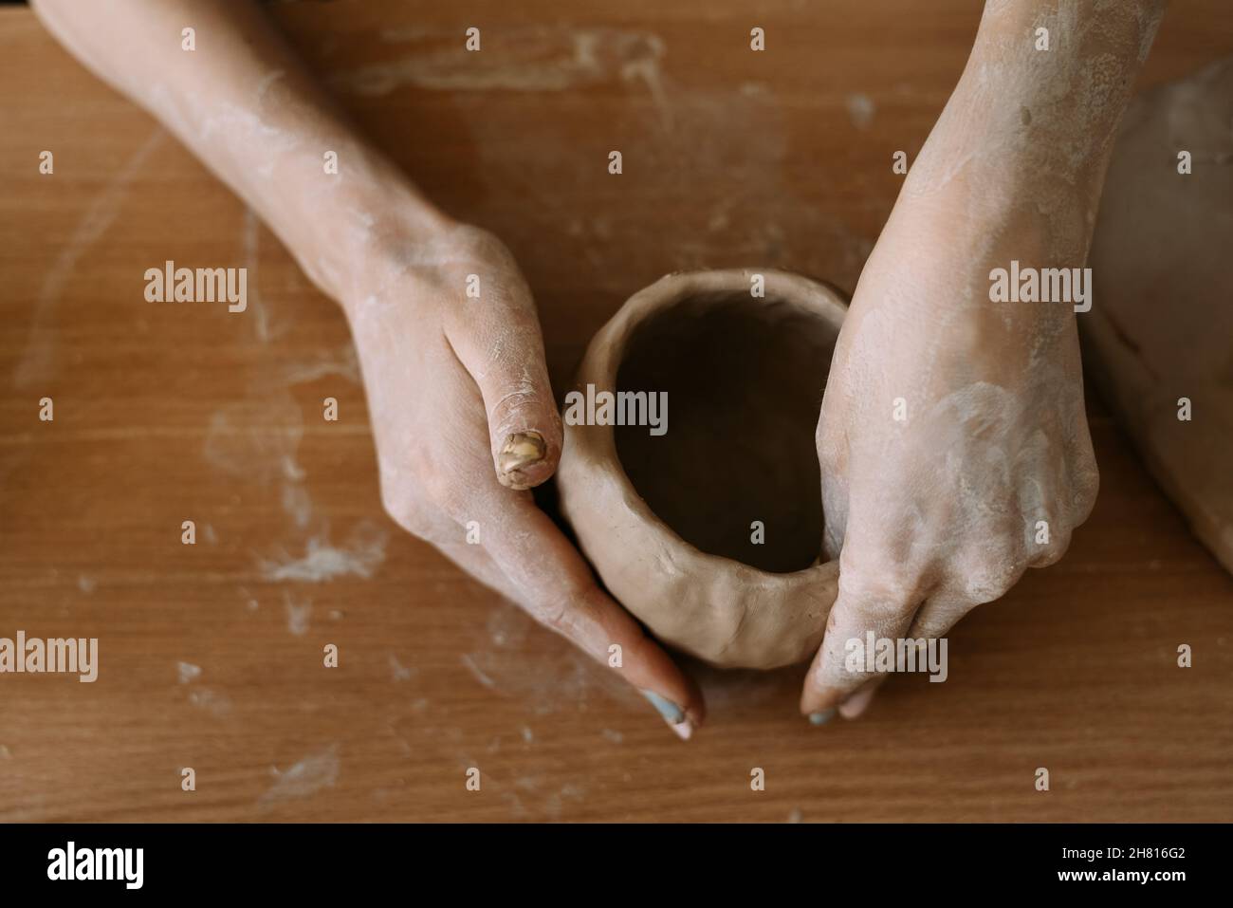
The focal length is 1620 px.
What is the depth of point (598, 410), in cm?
46.4
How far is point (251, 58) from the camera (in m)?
0.549
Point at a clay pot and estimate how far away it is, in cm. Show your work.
Position in the image: (713, 467)
Edges: (709, 274), (713, 662)
Apparent size = sqrt((713 - 709)^2 + (662 - 274)^2) = 388 px
True size: about 12.0 cm
Distance from the camera = focal length * true size / apparent size = 1620 * 12.0 / 388 = 50.1 cm
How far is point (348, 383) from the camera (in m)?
0.556
